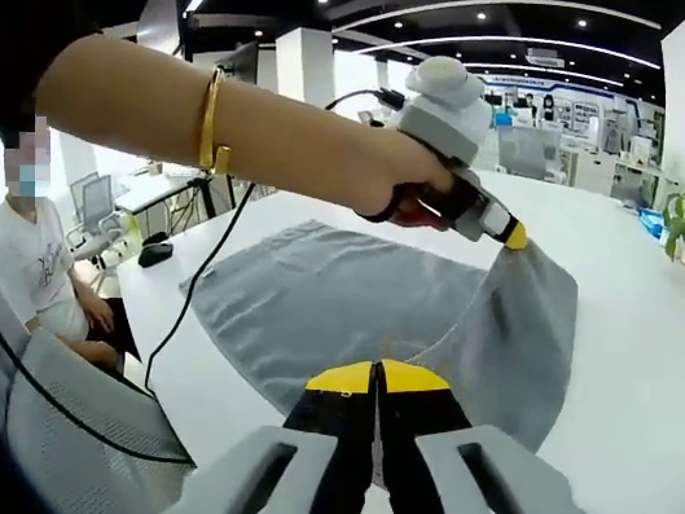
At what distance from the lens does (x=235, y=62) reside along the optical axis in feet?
5.078

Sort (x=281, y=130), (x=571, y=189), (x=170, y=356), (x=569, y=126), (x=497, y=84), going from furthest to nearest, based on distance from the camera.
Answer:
(x=497, y=84), (x=569, y=126), (x=571, y=189), (x=170, y=356), (x=281, y=130)

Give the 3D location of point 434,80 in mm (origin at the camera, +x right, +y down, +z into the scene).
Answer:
(62, -125, 156)

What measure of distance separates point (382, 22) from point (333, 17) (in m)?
1.115

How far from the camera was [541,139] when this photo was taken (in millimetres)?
1797

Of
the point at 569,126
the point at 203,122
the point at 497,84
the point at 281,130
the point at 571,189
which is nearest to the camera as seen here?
the point at 203,122

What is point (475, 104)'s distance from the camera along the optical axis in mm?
164

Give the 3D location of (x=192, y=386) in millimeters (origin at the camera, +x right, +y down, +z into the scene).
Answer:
(-176, 150, 254)

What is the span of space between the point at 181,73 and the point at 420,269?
399 millimetres

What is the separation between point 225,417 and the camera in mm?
223

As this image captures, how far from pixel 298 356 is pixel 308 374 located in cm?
3.0

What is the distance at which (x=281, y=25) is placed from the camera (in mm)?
3408

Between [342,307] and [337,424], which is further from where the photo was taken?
[342,307]

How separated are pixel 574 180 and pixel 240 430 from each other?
113.25 inches

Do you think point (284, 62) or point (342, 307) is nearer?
point (342, 307)

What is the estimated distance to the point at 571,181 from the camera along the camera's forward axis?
1.805 metres

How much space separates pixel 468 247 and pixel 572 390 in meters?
0.323

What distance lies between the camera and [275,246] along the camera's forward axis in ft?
1.770

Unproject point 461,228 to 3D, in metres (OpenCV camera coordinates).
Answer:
(0.104, -0.024, 0.223)

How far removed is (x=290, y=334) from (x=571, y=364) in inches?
13.24

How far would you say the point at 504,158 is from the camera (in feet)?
6.470

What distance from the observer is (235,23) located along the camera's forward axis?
9.974ft

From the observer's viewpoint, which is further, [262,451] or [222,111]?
[222,111]
